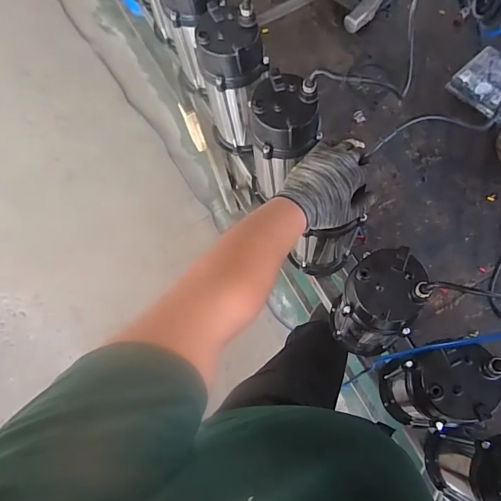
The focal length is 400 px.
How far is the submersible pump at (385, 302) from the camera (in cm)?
69.4
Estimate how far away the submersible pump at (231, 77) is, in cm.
79.3
